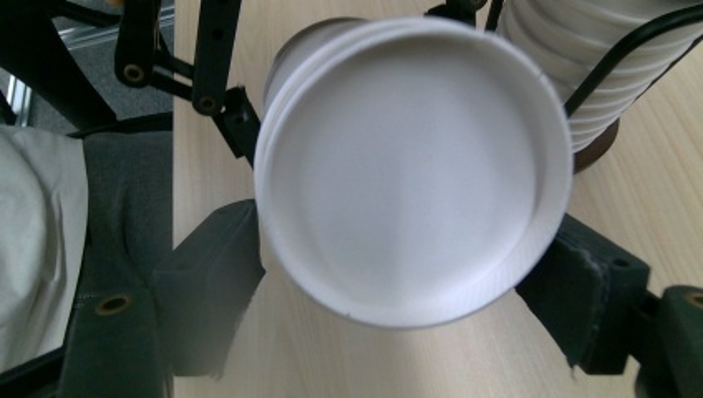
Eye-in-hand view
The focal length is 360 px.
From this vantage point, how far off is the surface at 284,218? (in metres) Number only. 0.079
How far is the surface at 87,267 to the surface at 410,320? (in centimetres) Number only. 36.6
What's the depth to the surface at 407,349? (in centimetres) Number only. 22.3
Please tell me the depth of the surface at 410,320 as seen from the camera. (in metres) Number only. 0.085
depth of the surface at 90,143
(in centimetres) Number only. 38.5
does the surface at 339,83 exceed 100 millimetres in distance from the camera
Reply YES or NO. NO
